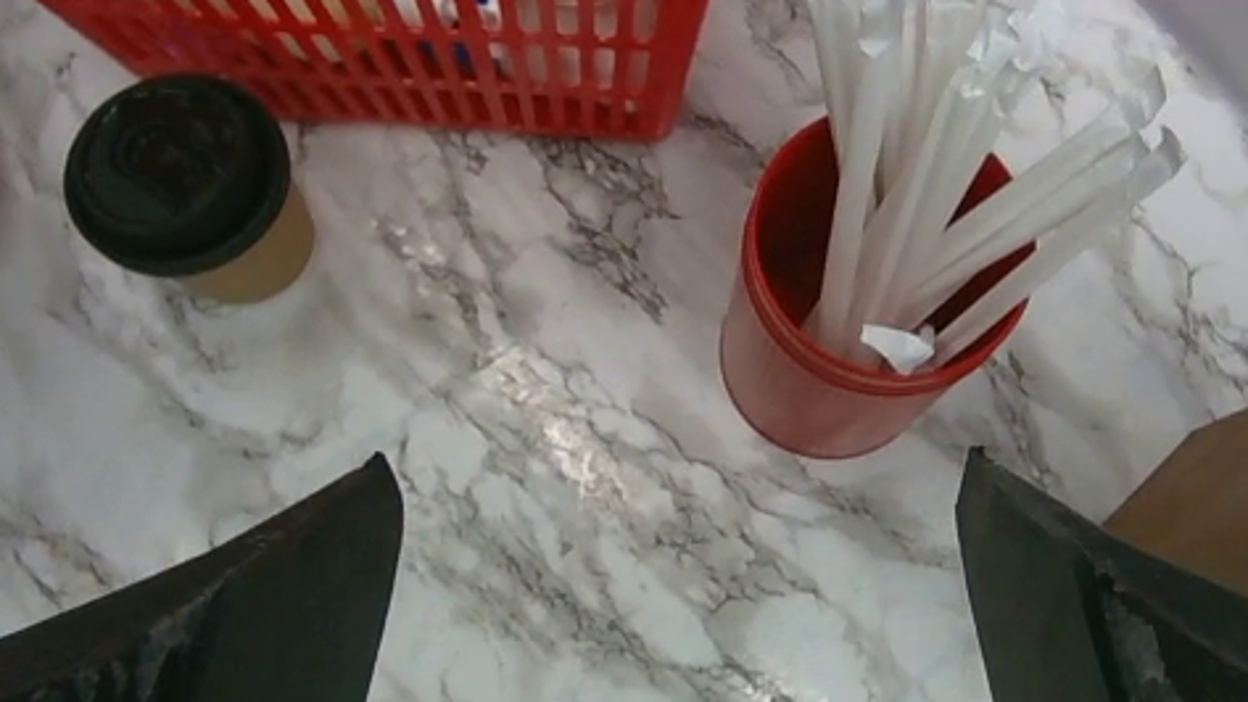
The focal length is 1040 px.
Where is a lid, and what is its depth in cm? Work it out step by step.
Position in the image: (175, 186)
Edges: (76, 226), (275, 127)
Size in pixels = sqrt((275 - 76)**2 + (226 - 127)**2) = 222 px
Real size ~ 8.6 cm
Distance from the camera = focal length * real size / size in pixels = 1040 * 8.6 / 222 = 40.3 cm
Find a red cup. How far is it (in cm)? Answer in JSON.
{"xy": [821, 405], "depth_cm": 40.8}
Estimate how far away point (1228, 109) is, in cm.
57.1
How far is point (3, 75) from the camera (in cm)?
53.2
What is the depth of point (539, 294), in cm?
51.6
